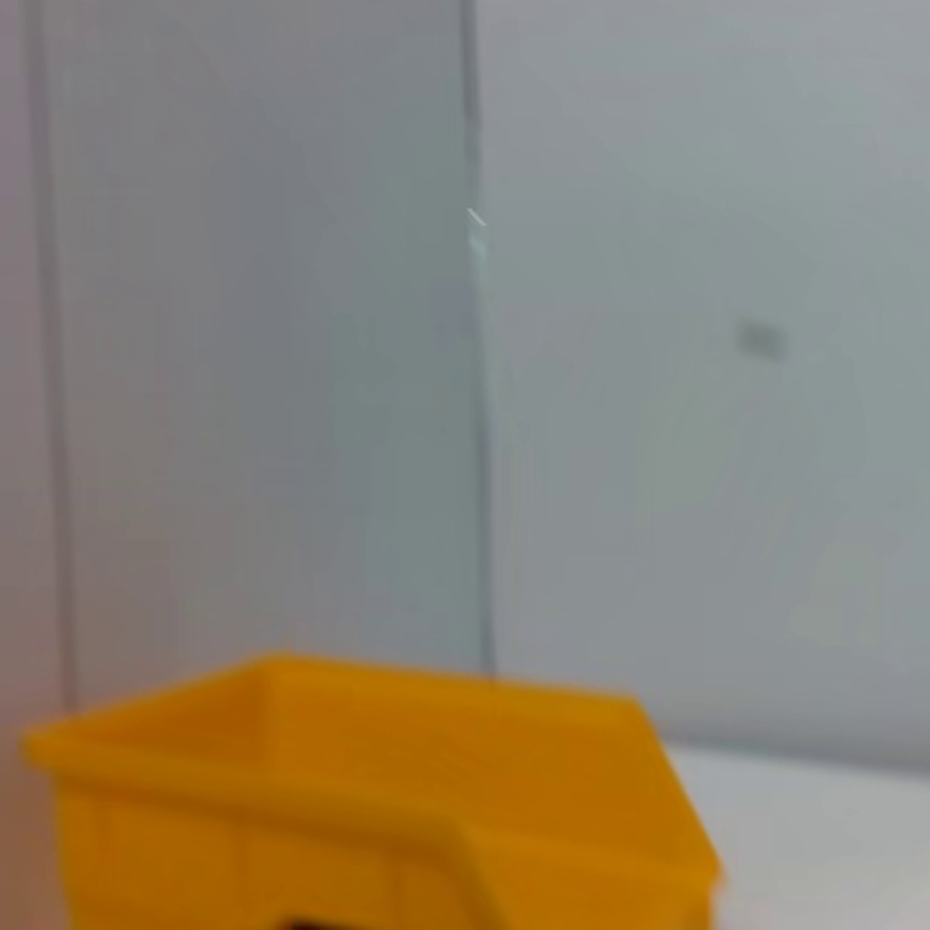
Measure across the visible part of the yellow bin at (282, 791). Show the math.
Physical span ~ 23.1 cm
Edges: (59, 793), (684, 793)
Span in the image = 684 - 59 = 625 px
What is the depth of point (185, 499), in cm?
60.9
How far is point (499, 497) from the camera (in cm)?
93.6
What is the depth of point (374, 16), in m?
0.763
